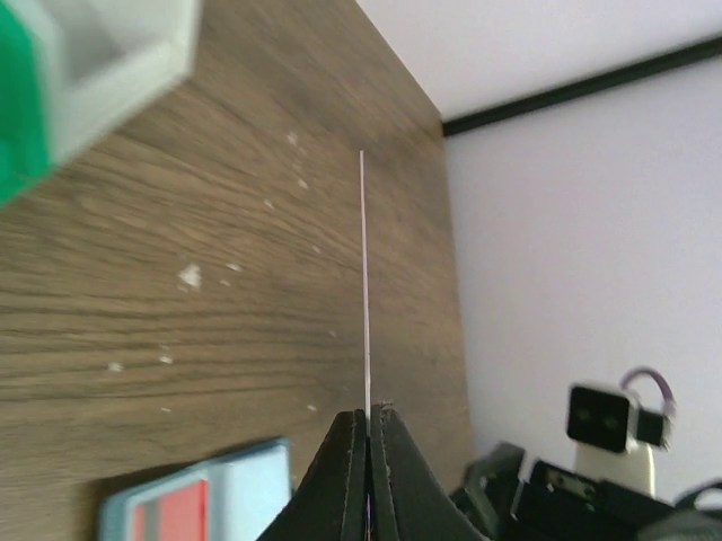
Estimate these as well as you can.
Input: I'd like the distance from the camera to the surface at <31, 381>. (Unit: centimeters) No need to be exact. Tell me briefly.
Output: Approximately 21 cm.
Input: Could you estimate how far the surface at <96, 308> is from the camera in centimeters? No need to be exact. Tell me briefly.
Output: Around 24 cm.
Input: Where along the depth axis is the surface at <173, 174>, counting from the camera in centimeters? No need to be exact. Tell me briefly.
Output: Looks like 30 cm.
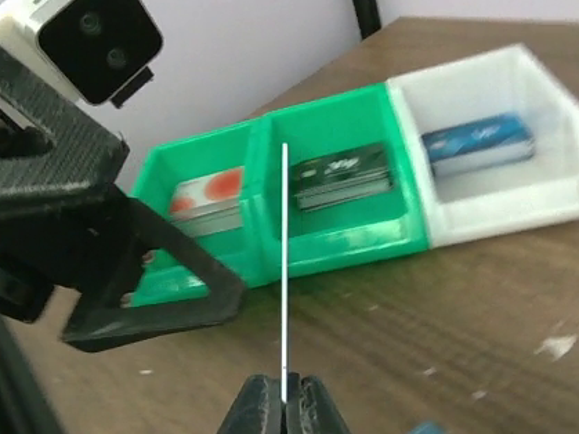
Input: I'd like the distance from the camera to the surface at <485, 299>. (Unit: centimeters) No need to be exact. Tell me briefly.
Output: Approximately 37 cm.
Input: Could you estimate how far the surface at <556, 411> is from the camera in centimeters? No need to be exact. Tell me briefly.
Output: Around 30 cm.
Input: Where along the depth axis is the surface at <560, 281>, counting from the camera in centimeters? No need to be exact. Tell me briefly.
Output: Looks like 36 cm.
